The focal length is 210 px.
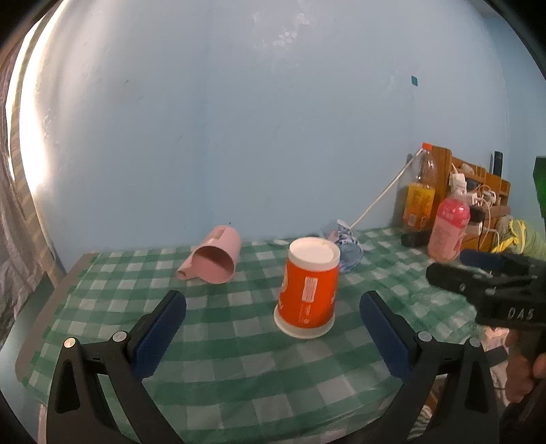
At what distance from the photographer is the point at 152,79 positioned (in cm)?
29.6

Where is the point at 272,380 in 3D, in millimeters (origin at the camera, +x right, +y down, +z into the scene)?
(1, 163, 186)

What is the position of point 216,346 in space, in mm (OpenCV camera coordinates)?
(-69, 144, 223)

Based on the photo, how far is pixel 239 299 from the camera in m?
0.31

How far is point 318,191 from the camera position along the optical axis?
479mm

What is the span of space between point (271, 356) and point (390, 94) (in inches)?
24.98

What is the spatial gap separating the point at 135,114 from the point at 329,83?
1.395 feet

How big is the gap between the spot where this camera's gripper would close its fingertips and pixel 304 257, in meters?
0.10

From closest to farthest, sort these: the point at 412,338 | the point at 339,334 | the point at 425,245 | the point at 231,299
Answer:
the point at 412,338 → the point at 339,334 → the point at 231,299 → the point at 425,245

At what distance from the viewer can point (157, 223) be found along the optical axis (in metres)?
0.42

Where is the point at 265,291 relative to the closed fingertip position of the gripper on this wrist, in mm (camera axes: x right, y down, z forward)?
(-11, 65, 197)

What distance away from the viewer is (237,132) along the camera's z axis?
15.26 inches

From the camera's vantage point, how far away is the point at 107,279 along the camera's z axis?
311 millimetres

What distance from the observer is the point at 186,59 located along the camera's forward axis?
29.6cm

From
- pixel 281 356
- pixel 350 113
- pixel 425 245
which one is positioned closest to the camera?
pixel 281 356

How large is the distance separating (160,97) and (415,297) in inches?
24.11

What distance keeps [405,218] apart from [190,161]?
0.58 m

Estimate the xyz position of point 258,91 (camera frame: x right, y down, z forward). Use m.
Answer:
(-0.027, -0.281, 0.361)

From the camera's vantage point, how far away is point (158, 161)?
1.218ft

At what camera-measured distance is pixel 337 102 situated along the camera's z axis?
40.1 centimetres

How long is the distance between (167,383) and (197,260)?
0.21m

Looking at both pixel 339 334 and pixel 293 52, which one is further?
pixel 293 52

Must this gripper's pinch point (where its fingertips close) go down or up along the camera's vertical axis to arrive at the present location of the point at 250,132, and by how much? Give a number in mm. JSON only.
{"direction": "up", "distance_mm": 232}

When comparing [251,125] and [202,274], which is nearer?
[202,274]

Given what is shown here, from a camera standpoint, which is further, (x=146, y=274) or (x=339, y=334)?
(x=146, y=274)

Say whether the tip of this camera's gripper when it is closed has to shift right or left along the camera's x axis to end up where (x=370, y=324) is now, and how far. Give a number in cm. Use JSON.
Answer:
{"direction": "right", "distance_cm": 5.0}

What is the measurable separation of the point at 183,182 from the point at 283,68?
0.33m
